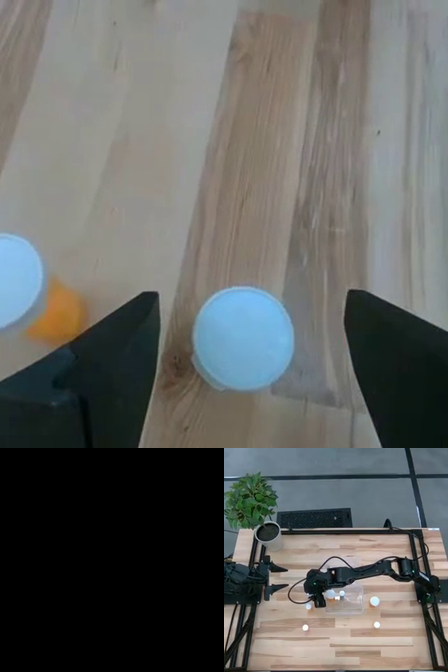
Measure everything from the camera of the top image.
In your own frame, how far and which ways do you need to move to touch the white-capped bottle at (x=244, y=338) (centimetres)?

right 0.1 centimeters, then down 0.6 centimeters, then back 0.5 centimeters

